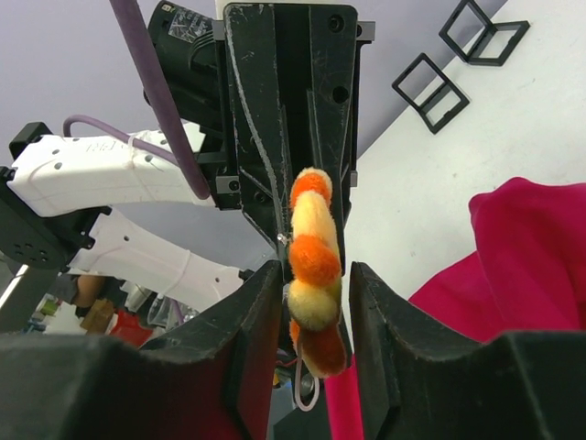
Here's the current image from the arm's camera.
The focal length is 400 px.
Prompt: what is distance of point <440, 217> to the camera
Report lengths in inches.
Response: 19.9 inches

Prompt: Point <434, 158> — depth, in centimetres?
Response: 57.2 centimetres

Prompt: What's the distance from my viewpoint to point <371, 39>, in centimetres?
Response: 19.7 centimetres

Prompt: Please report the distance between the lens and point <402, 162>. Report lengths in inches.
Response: 24.7 inches

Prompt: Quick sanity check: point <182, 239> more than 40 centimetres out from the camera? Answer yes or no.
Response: yes

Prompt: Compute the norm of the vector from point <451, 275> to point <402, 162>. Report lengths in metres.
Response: 0.243 metres

